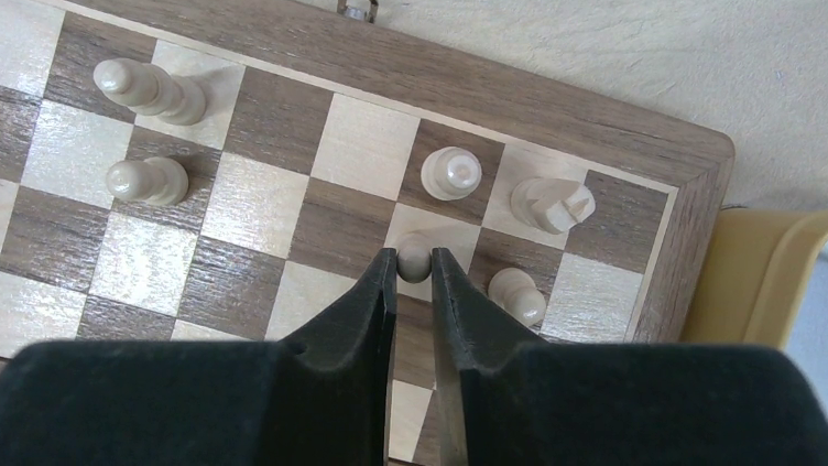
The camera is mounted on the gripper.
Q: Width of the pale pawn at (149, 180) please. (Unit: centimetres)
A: 1.3 centimetres
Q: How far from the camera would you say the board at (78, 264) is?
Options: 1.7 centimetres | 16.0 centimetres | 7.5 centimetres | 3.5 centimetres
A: 16.0 centimetres
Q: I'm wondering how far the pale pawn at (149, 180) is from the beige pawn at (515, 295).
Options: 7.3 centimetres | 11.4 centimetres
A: 11.4 centimetres
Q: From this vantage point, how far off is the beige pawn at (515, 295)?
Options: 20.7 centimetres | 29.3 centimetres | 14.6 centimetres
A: 14.6 centimetres
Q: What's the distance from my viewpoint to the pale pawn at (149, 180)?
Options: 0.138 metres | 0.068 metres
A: 0.138 metres
